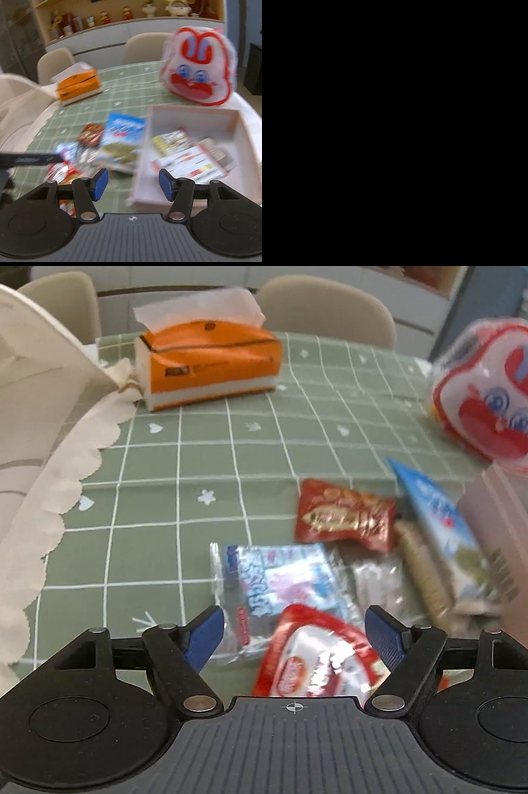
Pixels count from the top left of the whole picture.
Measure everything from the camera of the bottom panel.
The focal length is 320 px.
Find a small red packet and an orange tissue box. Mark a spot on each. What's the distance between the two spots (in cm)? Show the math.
Small red packet: pixel (344, 516), depth ≈ 23.4 cm
Orange tissue box: pixel (212, 363), depth ≈ 28.5 cm
Gap across the image ≈ 20.1 cm
Depth gap = 28.5 - 23.4 = 5.1 cm
Total distance = √(gap across the image² + depth gap²) = √(20.1² + 5.1²) = 20.7 cm
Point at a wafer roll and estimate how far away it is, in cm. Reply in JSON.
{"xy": [420, 568], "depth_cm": 21.9}
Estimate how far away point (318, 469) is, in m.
0.29
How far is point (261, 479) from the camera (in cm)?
26.4
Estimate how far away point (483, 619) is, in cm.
22.5
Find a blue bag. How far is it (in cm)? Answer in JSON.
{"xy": [446, 525], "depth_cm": 23.0}
